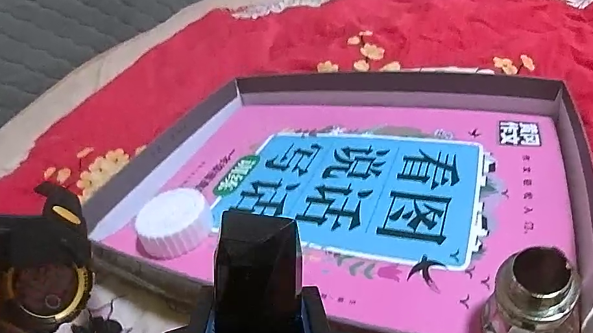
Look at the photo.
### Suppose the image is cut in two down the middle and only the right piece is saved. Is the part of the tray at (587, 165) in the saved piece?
yes

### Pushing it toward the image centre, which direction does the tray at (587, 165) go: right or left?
left

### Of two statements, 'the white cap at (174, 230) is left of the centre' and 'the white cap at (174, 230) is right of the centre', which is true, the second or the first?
the first

